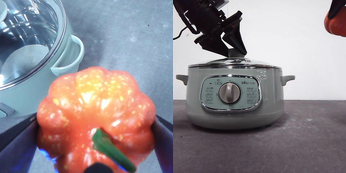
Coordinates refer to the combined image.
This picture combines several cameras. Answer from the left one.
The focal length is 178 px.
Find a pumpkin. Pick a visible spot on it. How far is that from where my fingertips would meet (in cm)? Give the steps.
Where the fingertips would meet: at (95, 116), depth ~ 13.4 cm
Pumpkin: at (96, 122), depth ~ 9.7 cm
Ahead = object depth - fingertip depth = 9.7 - 13.4 = -3.7 cm
Right of the fingertips ~ 0.0 cm
Down from the fingertips ~ -0.4 cm
Total distance = sqrt(ahead**2 + right**2 + down**2) = sqrt((-3.7)**2 + 0.0**2 + (-0.4)**2) = 3.7 cm
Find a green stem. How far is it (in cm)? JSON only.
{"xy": [114, 150], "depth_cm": 8.4}
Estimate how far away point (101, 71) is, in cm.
11.2
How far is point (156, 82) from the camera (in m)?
0.383
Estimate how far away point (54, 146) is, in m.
0.083
